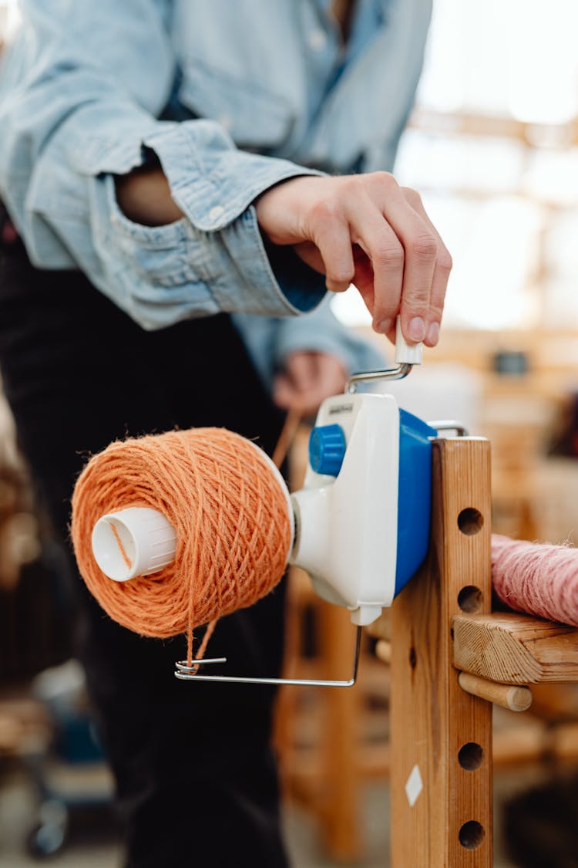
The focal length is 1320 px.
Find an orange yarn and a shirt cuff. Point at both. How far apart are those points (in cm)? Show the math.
Orange yarn: pixel (200, 518), depth ≈ 77.8 cm
Shirt cuff: pixel (231, 217), depth ≈ 80.6 cm
Difference in the image plane ≈ 18.2 cm
Depth difference = 80.6 - 77.8 = 2.8 cm
Straight-line distance = sqrt(difference in the image plane^2 + depth difference^2) = sqrt(18.2^2 + 2.8^2) = 18.4 cm
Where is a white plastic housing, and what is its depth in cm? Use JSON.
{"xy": [353, 509], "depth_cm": 81.3}
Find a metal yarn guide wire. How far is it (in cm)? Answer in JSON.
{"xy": [236, 680], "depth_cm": 79.0}
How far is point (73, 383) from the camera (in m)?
1.034
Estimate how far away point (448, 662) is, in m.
0.827
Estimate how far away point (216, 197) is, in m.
0.820
